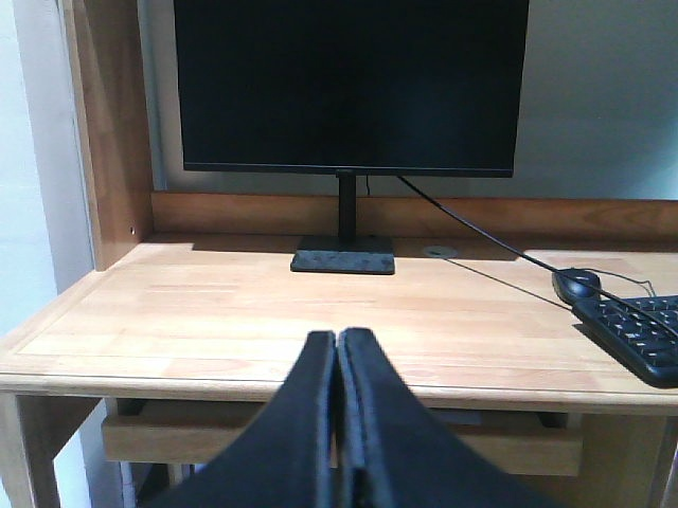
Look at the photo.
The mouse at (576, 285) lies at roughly 756mm from the camera.
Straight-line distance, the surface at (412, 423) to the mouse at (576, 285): 754mm.
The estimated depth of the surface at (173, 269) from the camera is 863mm.
